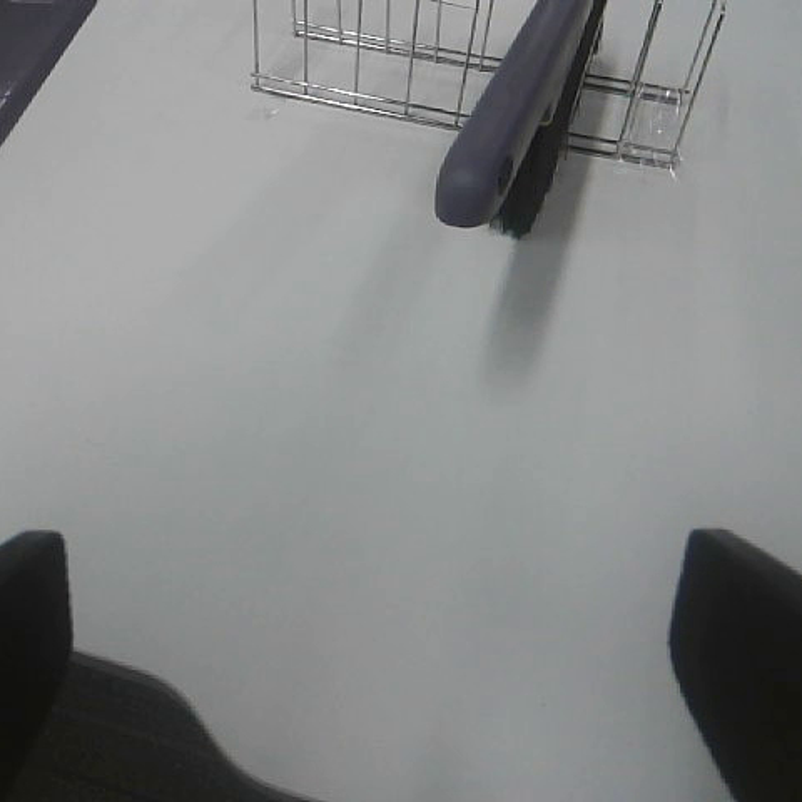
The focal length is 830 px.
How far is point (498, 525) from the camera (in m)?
0.393
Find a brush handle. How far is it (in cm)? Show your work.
Location: (478, 171)
Edges: (485, 93), (539, 123)
Size in the image = √((539 − 485)² + (123 − 93)²) = 62 px
Physical size ≈ 2.9 cm
Depth = focal length × physical size / size in the image = 830 × 2.9 / 62 = 38.8 cm
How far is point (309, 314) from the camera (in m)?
0.469
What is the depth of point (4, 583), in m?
0.099
